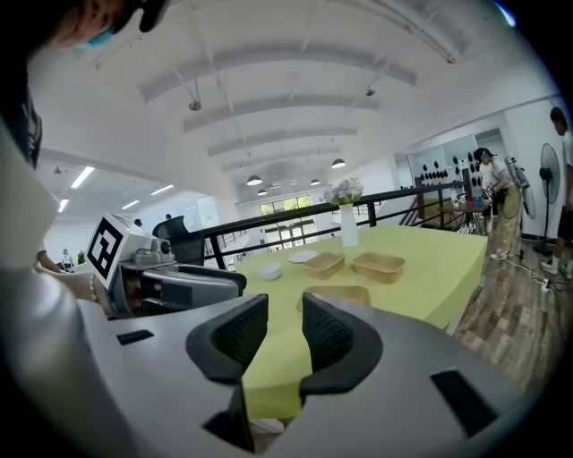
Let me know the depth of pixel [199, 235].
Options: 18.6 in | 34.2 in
34.2 in

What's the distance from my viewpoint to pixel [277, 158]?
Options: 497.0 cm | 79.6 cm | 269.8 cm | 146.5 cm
497.0 cm

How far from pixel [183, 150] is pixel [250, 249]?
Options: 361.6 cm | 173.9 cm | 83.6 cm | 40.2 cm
361.6 cm

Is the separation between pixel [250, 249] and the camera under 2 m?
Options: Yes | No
Yes

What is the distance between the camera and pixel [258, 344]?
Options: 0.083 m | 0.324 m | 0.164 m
0.083 m

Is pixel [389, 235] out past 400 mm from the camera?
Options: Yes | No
Yes

